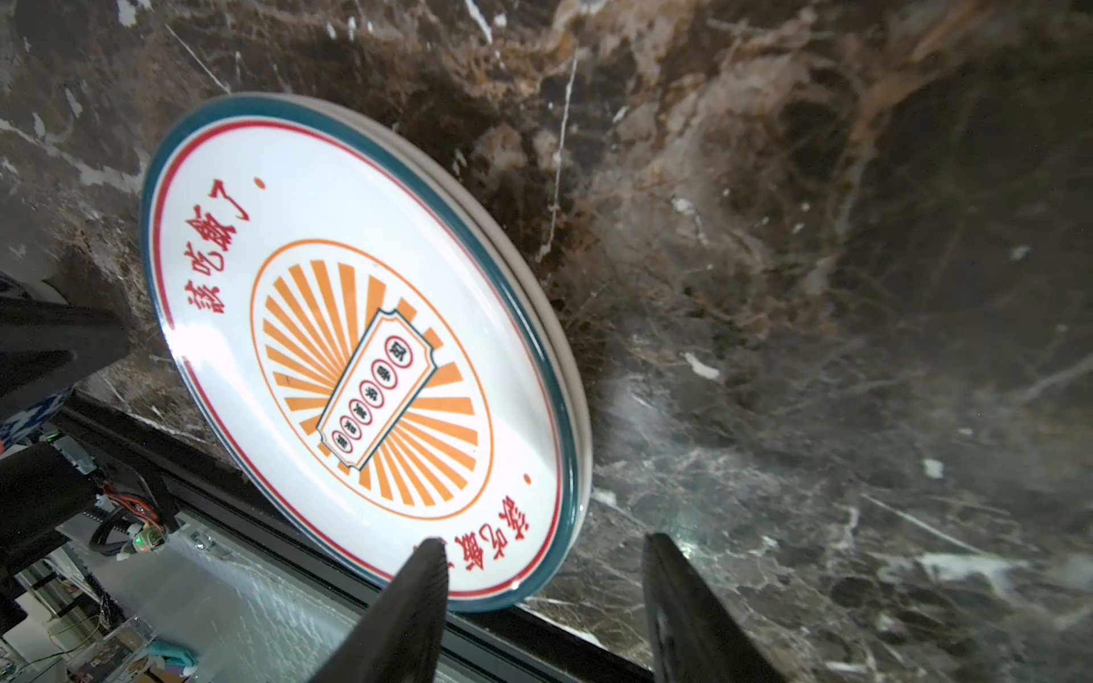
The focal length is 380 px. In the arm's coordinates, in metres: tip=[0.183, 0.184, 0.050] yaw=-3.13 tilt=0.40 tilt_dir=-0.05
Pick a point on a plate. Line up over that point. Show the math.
Plate: at (366, 354)
Spot straight below the gripper: (563, 507)
Gap right in the picture ~ -0.081 m
Gap up in the picture ~ 0.023 m
Picture right, in the arm's axes = (cos(yaw), sin(yaw)) = (cos(-3.13), sin(-3.13)) = (-1.000, -0.012)
Picture up, in the arm's axes = (-sin(yaw), cos(yaw)) = (0.012, -1.000)
Move = gap right * picture right + gap up * picture up = -0.081 * (-1.000, -0.012) + 0.023 * (0.012, -1.000) = (0.081, -0.022) m
Goal = tip + move = (0.183, 0.184) + (0.081, -0.022) = (0.264, 0.162) m
Length of the move = sqrt(0.081**2 + (-0.022)**2) = 0.084 m
Lined up already (within 0.02 m)? 0.084 >= 0.02, so no
